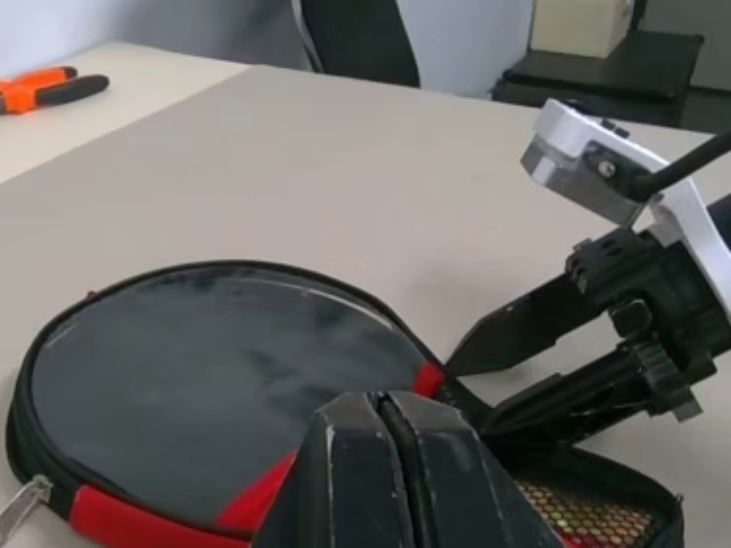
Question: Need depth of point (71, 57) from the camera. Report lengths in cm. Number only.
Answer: 87.7

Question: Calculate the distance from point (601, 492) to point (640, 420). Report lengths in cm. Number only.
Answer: 6.8

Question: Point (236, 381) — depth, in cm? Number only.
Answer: 34.2

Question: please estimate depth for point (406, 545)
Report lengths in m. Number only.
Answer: 0.064

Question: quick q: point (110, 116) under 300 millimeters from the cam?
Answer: No

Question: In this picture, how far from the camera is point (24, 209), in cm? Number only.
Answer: 51.9

